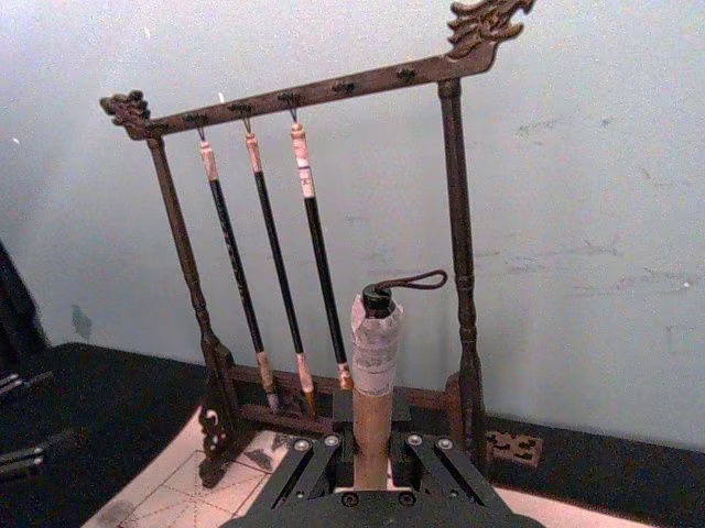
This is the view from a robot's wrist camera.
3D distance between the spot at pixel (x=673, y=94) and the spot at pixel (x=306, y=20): 0.295 m.
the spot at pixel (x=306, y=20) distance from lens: 0.387 m.
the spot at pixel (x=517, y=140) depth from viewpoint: 0.348 m.
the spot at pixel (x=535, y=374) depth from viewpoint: 0.420 m.
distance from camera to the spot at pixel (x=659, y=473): 0.358 m.
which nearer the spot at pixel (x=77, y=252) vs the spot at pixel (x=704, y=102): The spot at pixel (x=704, y=102).
